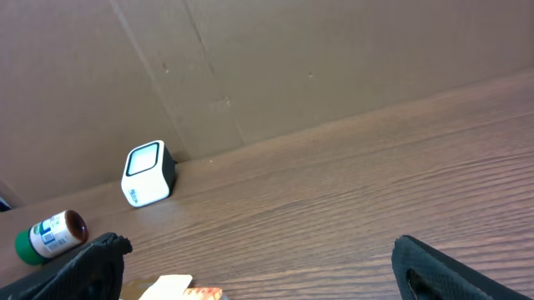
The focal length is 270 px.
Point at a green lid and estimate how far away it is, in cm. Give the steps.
Position in the image: (30, 257)
Edges: (19, 233), (34, 264)
Size in the image = √((34 - 19)² + (264 - 233)²) = 34 px
True size ≈ 6.0 cm
Distance from the camera = focal length · true size / size in the image = 270 · 6.0 / 34 = 47.6 cm
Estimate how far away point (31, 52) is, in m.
0.60
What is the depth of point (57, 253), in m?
0.48
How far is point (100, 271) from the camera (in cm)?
7.7
